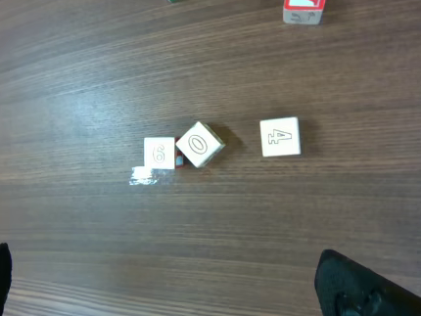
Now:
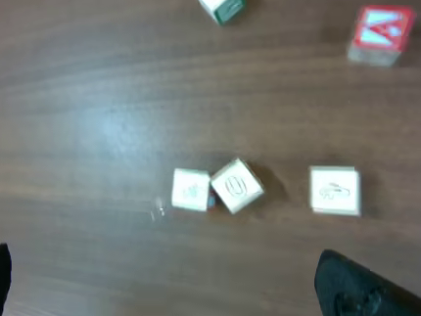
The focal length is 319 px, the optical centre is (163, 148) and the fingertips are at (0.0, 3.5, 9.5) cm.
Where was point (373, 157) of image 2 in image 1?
[311, 106]
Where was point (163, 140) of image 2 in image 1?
[131, 113]
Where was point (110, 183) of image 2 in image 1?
[87, 159]
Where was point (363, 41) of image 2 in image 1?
[292, 4]
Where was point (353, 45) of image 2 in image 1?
[285, 9]
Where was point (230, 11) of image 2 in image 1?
out of view
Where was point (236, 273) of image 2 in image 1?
[207, 221]
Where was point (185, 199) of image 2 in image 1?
[156, 163]
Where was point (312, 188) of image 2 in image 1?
[262, 138]
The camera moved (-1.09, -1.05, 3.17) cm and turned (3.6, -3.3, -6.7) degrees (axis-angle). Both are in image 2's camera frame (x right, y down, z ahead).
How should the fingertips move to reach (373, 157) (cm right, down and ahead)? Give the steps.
Match in image 1: (311, 106)
Lens distortion: small
Corrected for the turn = (311, 106) rotated by (-3.6, 3.3, 6.7) degrees = (336, 144)
Parallax in x = 336 - 373 = -37 px
Pixels from centre = 336 - 163 = 173 px
Depth = (focal length × move right - pixels from centre × move ahead) / parallax = (319 × (-1.09) - 173 × 3.17) / (-37) = (-347.71 - 548.41) / (-37) = -896.12 / (-37) = 24.2 cm
Right of the camera ≈ 16.1 cm
Down from the camera ≈ 0.7 cm
From the fingertips = (right, down, depth) - fingertips = (16.1, 0.7, 24.2) - (0.0, 3.5, 9.5) = (16.1, -2.8, 14.7) cm
Would closing now pinch that exact spot? no
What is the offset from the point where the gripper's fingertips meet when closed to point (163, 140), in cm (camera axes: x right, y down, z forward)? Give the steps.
Match in image 1: (131, 113)
Lens distortion: small
Corrected for the turn = (131, 113) rotated by (-3.6, 3.3, 6.7) degrees = (153, 131)
Parallax in x = 153 - 163 = -10 px
Pixels from centre = 153 - 163 = -10 px
Depth = (focal length × move right - pixels from centre × move ahead) / parallax = (319 × (-1.09) - (-10) × 3.17) / (-10) = (-347.71 - (-31.7)) / (-10) = -316.01 / (-10) = 31.6 cm
Right of the camera = (x - centre x) × depth / focal length = (163 - 163) × 31.6 / 319 = 0.0 cm
Down from the camera = (y - centre y) × depth / focal length = (140 - 148) × 31.6 / 319 = -0.8 cm
From the fingertips = (right, down, depth) - fingertips = (0.0, -0.8, 31.6) - (0.0, 3.5, 9.5) = (0.0, -4.3, 22.1) cm
Would closing now pinch that exact spot? no
